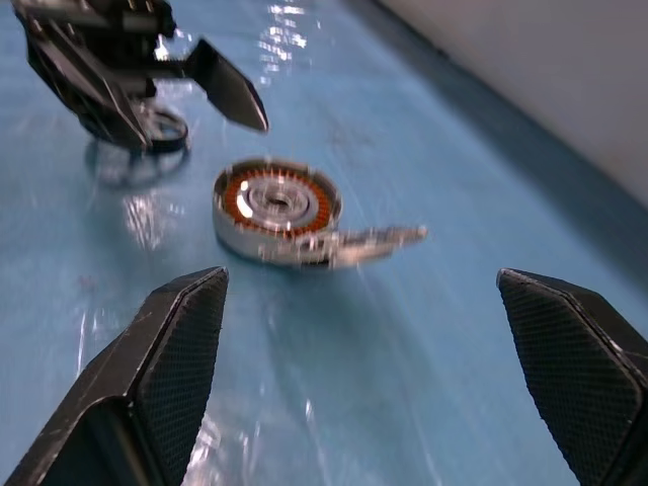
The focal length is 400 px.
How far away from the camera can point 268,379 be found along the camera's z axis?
23.0cm

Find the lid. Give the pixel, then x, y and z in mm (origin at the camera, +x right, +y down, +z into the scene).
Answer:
(370, 240), at (27, -1, 217)

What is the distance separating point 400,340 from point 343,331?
0.039 meters

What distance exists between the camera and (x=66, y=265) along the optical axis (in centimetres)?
25.3

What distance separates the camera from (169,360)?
6.9cm

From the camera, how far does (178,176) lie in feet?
1.106

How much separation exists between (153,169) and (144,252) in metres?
0.094

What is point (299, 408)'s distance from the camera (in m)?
0.222

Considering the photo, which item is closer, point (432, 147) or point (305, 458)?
point (305, 458)

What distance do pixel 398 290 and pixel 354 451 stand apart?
0.402 ft

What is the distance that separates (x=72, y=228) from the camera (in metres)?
0.276

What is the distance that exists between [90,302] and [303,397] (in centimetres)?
13.9

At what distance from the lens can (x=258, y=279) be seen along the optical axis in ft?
0.919

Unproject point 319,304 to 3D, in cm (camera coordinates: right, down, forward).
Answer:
(-0.1, 4.2, 27.6)

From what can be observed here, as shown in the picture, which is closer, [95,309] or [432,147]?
[95,309]

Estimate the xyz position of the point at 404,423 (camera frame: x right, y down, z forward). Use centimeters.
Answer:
(4.8, 10.4, 22.9)

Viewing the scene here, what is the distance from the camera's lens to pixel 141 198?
31.1cm
